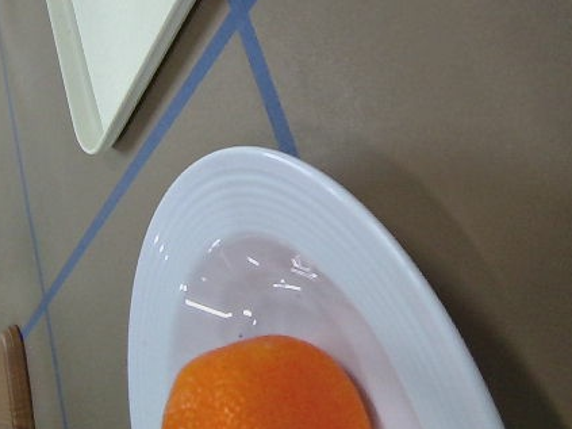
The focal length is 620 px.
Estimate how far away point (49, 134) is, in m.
0.516
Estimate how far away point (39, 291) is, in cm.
56.7
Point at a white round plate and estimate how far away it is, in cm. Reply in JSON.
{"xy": [258, 246], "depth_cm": 21.5}
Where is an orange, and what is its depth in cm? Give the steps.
Position in the image: (264, 405)
Endpoints: (165, 405), (364, 405)
Size in the image = 364 − 165 = 199 px
Physical size ≈ 6.0 cm
Distance from the camera = focal length × physical size ÷ size in the image = 620 × 6.0 ÷ 199 = 18.7 cm
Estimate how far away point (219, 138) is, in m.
0.288
